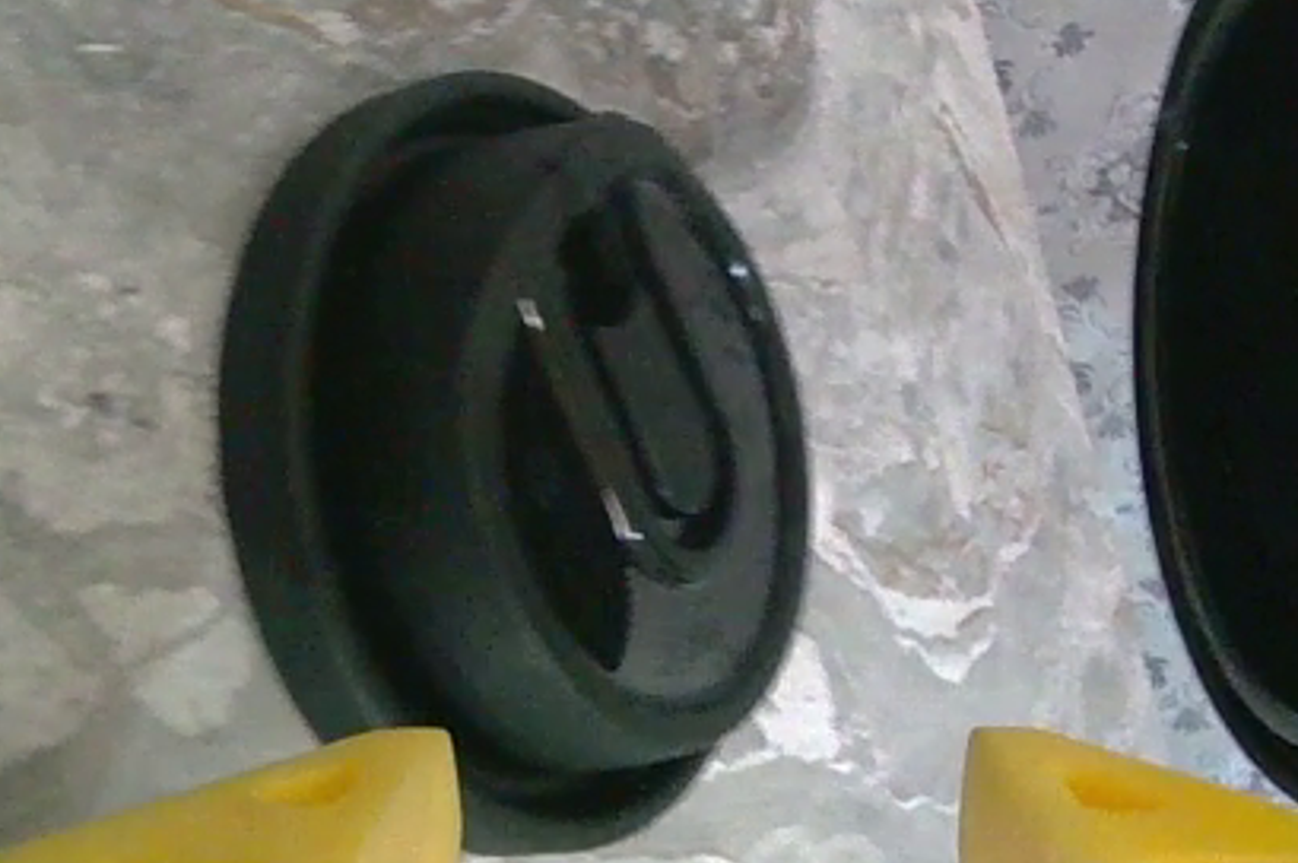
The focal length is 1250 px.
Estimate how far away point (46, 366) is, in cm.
10.0
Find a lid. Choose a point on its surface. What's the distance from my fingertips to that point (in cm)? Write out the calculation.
Where the fingertips would meet: at (708, 797), depth ≈ 9.3 cm
Lid: at (518, 471), depth ≈ 11.9 cm
Forward = object depth - fingertip depth = 11.9 - 9.3 = 2.6 cm
Right of the fingertips ≈ -1.8 cm
Down from the fingertips ≈ -2.1 cm
Straight-line distance = √(forward² + right² + down²) = √(2.6² + (-1.8)² + (-2.1)²) = 3.8 cm
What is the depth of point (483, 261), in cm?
11.9
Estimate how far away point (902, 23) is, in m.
0.313
